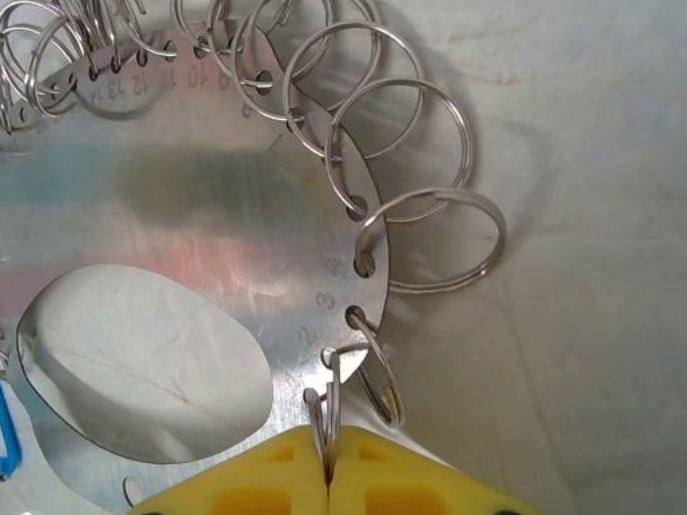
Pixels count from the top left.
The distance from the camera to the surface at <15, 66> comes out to 14.8 centimeters.
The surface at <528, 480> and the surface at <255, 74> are 8.6 centimeters apart.
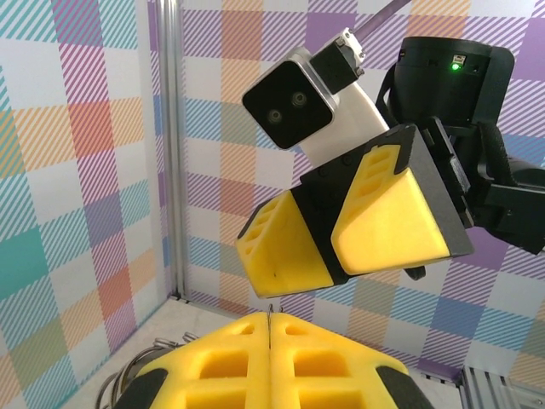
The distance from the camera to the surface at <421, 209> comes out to 11.3 centimeters.
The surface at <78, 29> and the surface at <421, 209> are 60.4 centimeters apart.
